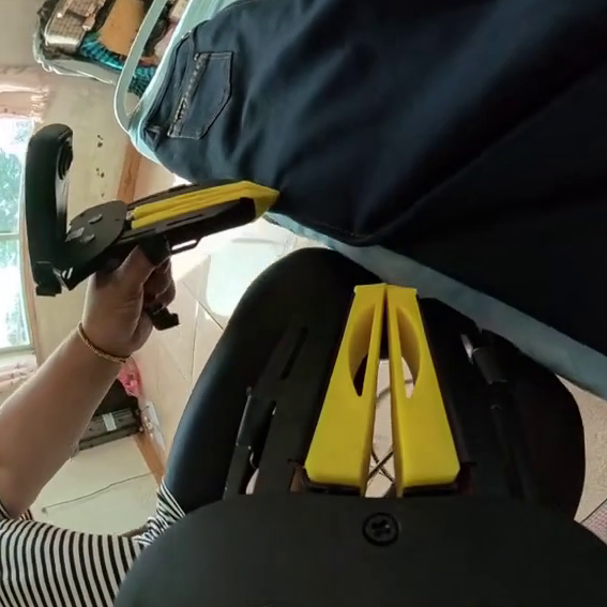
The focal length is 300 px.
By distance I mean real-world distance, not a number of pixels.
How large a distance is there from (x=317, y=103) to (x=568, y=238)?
0.249 m

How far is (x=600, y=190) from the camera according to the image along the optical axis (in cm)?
10.9

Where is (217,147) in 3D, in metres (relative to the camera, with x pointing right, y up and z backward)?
(-0.125, 0.206, -0.378)

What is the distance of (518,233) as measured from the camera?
150 millimetres

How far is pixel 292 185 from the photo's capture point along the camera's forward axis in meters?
0.284

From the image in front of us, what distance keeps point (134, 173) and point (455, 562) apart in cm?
332.7

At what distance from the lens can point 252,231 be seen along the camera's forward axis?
4.254 ft

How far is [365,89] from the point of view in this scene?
0.718ft

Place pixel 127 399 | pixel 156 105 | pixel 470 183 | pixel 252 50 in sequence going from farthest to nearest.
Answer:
pixel 127 399
pixel 156 105
pixel 252 50
pixel 470 183

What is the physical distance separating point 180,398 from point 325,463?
7.971 feet

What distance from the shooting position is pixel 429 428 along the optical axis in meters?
0.064

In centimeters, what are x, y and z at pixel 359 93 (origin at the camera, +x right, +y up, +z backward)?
(3.9, 18.3, -22.3)

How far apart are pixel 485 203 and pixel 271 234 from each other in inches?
43.35

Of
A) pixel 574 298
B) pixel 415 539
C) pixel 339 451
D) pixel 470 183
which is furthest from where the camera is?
pixel 470 183

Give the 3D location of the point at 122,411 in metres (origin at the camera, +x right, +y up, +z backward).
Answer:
(-2.222, -1.243, -3.236)

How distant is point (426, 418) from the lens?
67mm

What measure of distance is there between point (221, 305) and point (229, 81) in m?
1.260

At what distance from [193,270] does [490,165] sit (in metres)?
1.772

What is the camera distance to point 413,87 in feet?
0.620

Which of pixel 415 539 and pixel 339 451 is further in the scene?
pixel 339 451

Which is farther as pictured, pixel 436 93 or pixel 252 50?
pixel 252 50

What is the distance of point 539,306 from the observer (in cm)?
14.5

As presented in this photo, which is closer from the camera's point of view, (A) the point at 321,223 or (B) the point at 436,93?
(B) the point at 436,93
